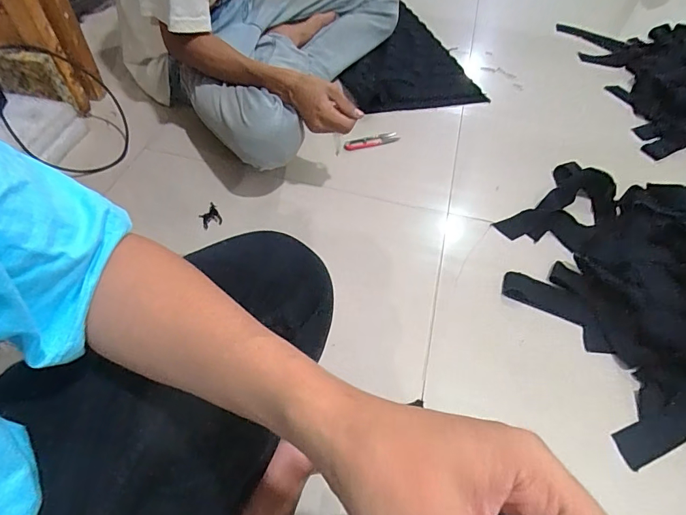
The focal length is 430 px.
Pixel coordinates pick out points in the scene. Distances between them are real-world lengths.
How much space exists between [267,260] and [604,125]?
2.960 feet

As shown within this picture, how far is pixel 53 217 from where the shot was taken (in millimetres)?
279

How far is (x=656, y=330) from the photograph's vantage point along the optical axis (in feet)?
1.97

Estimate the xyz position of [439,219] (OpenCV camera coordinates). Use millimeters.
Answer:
(173, -68, 764)

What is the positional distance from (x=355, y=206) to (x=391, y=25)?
594mm

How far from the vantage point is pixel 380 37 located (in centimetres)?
104.5

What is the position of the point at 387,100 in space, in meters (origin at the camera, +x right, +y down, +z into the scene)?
(0.099, -0.350, 0.951)

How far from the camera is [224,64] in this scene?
67.9 centimetres

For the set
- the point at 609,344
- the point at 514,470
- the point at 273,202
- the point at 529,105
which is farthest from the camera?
the point at 529,105

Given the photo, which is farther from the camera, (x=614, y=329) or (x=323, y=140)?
(x=323, y=140)

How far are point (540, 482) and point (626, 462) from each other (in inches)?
18.63

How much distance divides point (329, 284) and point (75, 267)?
8.97 inches

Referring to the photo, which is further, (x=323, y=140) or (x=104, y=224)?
(x=323, y=140)

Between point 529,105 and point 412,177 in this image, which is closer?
point 412,177

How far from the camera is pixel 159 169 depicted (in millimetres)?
803

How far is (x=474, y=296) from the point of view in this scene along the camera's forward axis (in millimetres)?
674

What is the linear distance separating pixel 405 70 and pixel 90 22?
79.5 cm

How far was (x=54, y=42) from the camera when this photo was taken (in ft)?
2.40

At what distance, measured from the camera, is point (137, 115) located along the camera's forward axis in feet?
2.84

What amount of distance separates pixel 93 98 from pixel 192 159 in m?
0.25

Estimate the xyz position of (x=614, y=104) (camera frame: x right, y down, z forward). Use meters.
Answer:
(0.650, -0.367, 1.014)

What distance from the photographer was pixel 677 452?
0.53 m

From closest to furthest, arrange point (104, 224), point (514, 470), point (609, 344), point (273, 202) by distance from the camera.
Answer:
point (514, 470), point (104, 224), point (609, 344), point (273, 202)
